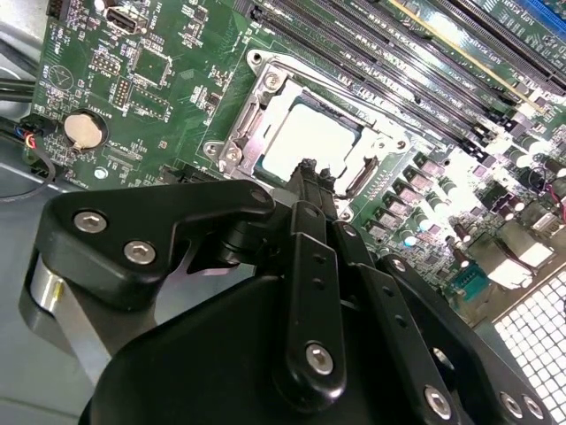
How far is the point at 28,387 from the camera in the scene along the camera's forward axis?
0.231m

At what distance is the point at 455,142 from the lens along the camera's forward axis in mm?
199

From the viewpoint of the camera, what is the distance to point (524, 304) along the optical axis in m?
0.217

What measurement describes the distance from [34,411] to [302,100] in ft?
0.849

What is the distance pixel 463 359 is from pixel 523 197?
0.173m

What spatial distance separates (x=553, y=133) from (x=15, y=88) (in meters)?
0.306

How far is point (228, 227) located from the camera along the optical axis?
0.105 m

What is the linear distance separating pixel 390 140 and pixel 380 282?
0.402 ft

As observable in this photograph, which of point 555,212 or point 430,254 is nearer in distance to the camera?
point 555,212

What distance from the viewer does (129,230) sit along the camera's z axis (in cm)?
7.5

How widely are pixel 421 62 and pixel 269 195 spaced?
11.9cm

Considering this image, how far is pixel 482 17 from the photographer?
0.160 m

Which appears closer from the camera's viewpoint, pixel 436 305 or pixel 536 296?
pixel 436 305

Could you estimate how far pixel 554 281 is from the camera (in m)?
0.207

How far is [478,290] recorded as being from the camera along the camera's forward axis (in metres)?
0.248

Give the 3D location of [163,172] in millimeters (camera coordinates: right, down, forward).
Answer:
(-70, -23, 208)

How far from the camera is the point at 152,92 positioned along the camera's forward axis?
186 millimetres

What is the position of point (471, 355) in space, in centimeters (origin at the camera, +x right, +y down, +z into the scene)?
(4.9, 3.7, 8.9)

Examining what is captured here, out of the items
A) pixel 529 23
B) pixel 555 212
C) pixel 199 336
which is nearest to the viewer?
pixel 199 336

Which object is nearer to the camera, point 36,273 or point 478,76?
point 36,273

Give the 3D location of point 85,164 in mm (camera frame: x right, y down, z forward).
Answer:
(-117, -28, 208)

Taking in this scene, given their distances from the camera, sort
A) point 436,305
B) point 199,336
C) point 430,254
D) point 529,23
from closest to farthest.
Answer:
point 199,336
point 436,305
point 529,23
point 430,254

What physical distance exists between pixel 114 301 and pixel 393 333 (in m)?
0.059
